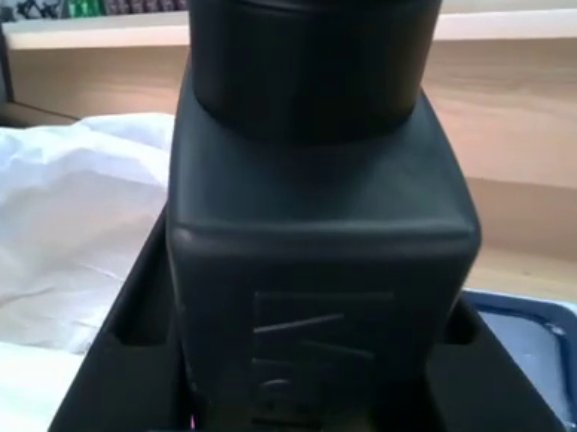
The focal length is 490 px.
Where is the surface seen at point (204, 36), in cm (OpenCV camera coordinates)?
(-1.1, -2.3, 6.1)

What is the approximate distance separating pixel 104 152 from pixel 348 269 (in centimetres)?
38.2

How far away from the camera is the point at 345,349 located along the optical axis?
0.067m

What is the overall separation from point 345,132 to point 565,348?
0.686ft

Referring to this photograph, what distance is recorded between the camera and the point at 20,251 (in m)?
0.399

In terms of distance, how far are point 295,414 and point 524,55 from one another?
0.457 meters

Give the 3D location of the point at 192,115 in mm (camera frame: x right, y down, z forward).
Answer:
(-14, -14, 68)

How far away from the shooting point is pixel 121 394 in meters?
0.068

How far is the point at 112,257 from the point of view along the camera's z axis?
429mm

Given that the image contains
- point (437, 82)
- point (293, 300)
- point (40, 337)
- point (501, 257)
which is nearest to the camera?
point (293, 300)

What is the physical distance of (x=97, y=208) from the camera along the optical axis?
0.443 m

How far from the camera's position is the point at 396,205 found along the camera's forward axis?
5.8 centimetres

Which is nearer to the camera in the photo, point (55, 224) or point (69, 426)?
point (69, 426)

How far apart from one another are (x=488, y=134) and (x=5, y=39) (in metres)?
0.560

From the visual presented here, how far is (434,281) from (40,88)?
762mm

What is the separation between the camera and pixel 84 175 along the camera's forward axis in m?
0.406

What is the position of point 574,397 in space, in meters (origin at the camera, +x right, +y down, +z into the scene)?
(0.114, 0.073, 0.204)

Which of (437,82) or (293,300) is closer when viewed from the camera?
(293,300)

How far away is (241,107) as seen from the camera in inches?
2.45

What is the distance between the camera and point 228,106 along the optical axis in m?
0.063

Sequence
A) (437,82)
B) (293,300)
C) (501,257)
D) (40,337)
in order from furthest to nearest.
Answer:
(437,82), (501,257), (40,337), (293,300)
